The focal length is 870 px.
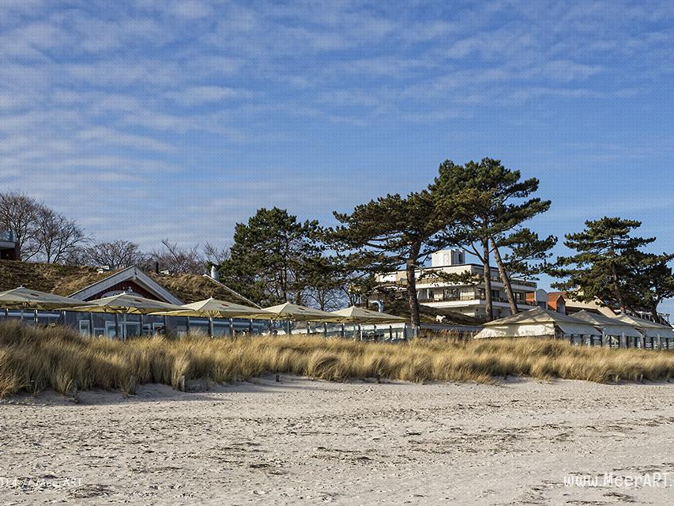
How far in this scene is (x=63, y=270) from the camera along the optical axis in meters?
38.6

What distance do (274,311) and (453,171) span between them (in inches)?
1002

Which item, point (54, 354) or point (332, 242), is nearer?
point (54, 354)

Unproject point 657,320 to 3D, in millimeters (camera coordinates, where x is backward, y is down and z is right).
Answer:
(-66136, 5164, 24517)

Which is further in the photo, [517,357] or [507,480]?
[517,357]

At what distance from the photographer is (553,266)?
5310 cm

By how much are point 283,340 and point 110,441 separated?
37.2 feet

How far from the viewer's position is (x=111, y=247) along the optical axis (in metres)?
74.6

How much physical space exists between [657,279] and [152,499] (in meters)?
57.5

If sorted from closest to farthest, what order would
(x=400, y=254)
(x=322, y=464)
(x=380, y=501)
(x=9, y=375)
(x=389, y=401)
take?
(x=380, y=501)
(x=322, y=464)
(x=9, y=375)
(x=389, y=401)
(x=400, y=254)

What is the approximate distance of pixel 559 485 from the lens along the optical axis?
8.42m

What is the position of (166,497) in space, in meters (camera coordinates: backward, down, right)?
(-7.23, 2.04, -1.43)

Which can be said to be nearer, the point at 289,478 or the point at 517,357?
the point at 289,478

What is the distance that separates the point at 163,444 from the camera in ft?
31.7

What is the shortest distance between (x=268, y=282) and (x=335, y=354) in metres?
39.0

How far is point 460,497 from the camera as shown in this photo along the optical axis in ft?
25.0

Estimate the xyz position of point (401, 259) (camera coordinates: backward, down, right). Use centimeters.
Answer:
(-4156, 32, 307)

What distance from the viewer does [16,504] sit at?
6.79m

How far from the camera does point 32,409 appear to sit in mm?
11529

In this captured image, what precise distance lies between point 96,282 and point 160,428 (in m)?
25.8

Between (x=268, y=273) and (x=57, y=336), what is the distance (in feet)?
131

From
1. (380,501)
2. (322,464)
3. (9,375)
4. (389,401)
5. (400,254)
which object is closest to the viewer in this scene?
(380,501)

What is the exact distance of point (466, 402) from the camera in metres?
16.1
